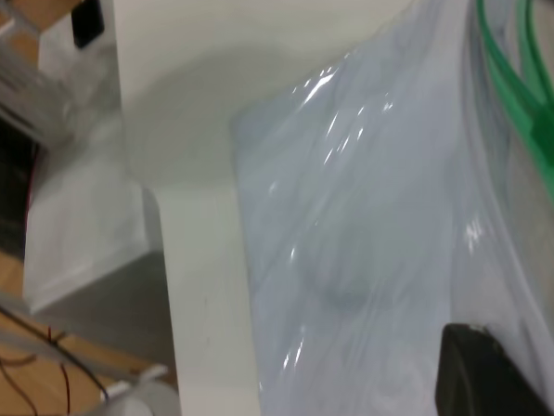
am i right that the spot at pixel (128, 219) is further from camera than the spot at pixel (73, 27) No.
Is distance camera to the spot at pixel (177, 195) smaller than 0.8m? Yes.
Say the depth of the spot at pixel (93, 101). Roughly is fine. Approx. 1.17m.
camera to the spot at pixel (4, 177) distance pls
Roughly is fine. Approx. 1.15m.
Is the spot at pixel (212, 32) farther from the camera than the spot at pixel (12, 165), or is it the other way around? The spot at pixel (12, 165).
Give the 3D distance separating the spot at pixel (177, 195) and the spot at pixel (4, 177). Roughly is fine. Approx. 0.90m.
